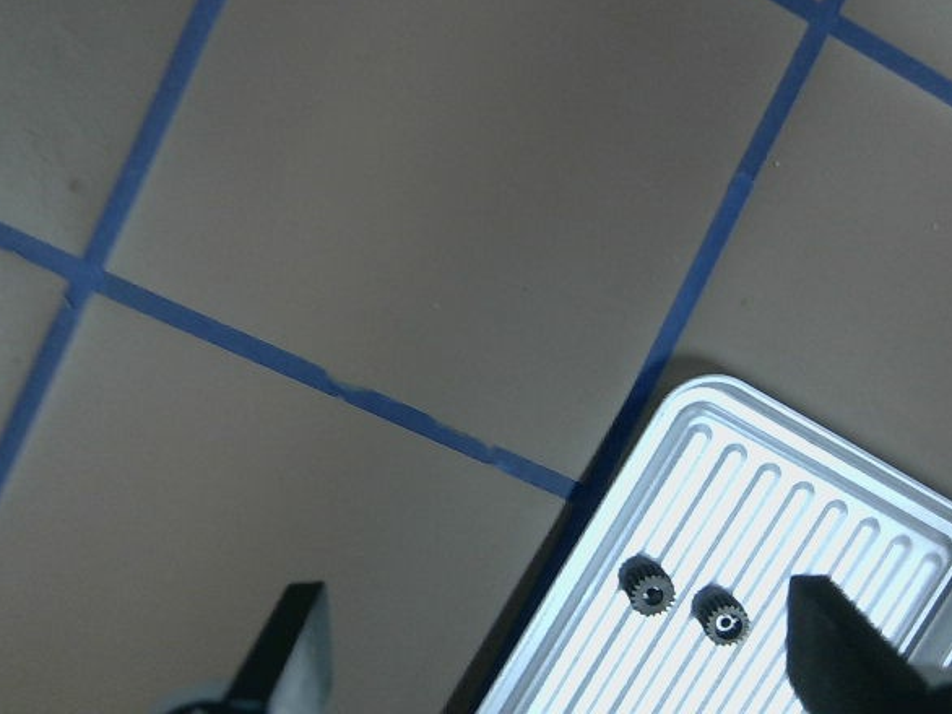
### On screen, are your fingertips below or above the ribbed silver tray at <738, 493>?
below

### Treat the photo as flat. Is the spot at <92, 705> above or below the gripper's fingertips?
below

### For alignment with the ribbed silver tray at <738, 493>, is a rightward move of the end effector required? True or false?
true

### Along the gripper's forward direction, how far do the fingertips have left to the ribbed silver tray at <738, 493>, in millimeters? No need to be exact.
roughly 192 millimetres

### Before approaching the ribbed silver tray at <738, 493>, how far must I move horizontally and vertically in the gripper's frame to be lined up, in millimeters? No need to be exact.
101 millimetres to the right and 44 millimetres down

